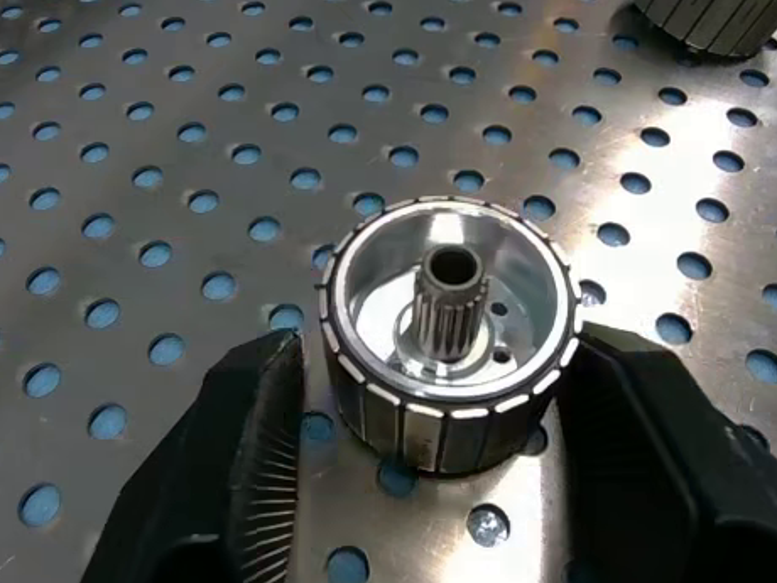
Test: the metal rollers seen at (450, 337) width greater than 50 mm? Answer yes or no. No.
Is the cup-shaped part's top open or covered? Open
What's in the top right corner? A dark, ridged cylindrical object
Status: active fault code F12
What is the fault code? The active fault code is F12.
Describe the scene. A round metal part with a slotted outer wall and a splined hollow shaft in its centre sits between two black gripper fingers. It is on a metal sheet full of round holes, with blue showing through many of them. Part of another dark, ridged cylindrical object is visible at the top right.
